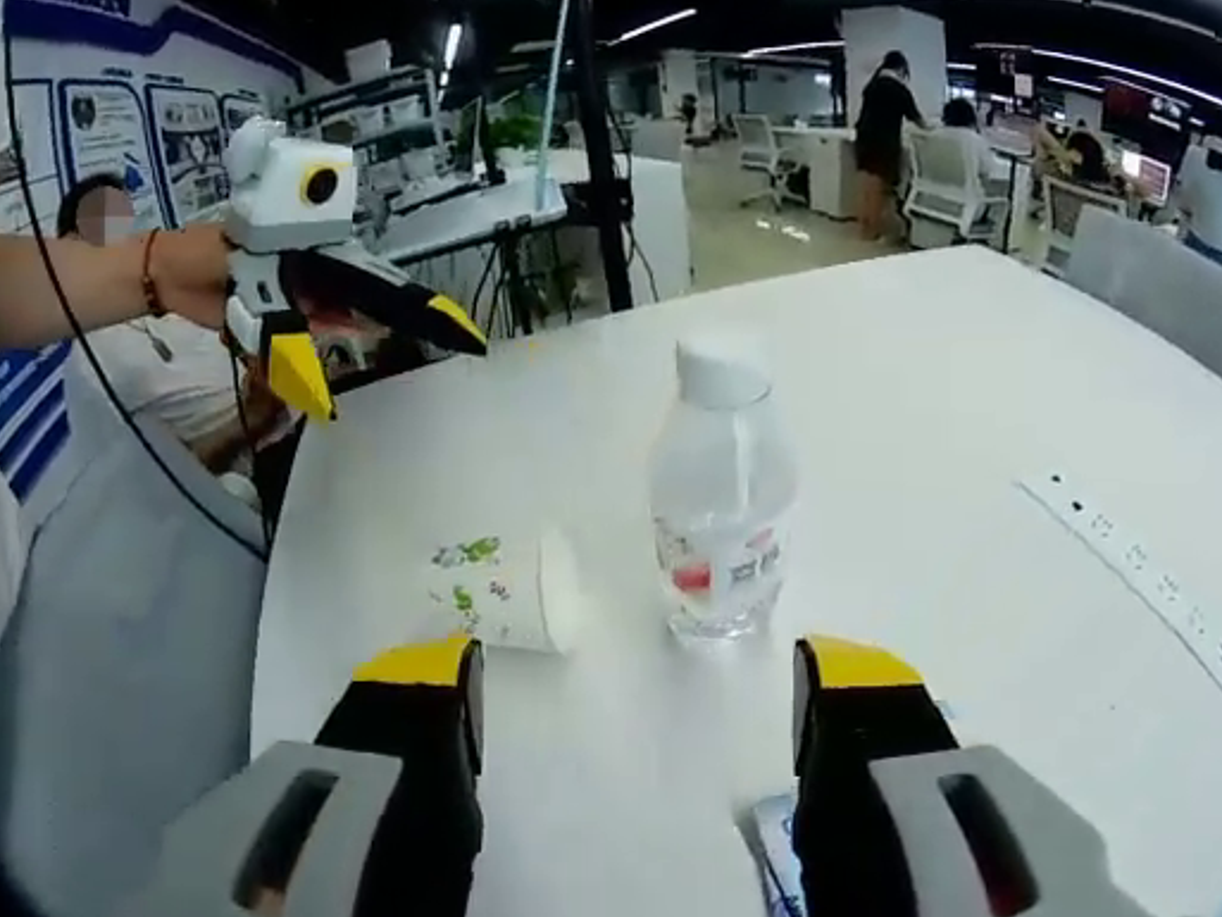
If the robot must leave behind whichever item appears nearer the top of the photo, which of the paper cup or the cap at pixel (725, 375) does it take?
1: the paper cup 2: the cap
1

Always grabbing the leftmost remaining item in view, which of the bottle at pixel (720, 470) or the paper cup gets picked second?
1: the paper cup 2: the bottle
2

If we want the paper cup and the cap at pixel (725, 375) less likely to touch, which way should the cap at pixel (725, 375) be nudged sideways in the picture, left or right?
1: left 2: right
2

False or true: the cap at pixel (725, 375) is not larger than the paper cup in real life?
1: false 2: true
2

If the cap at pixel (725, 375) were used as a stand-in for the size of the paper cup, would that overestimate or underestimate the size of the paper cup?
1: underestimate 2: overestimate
1

